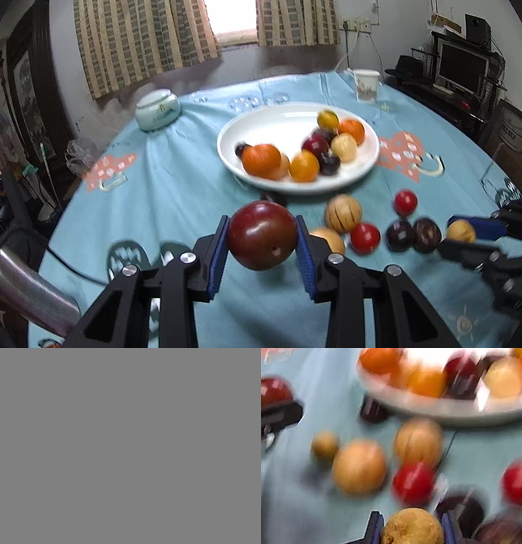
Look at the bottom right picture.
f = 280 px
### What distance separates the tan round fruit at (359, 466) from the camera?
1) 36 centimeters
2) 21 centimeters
2

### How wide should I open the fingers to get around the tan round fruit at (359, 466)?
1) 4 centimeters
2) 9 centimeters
1

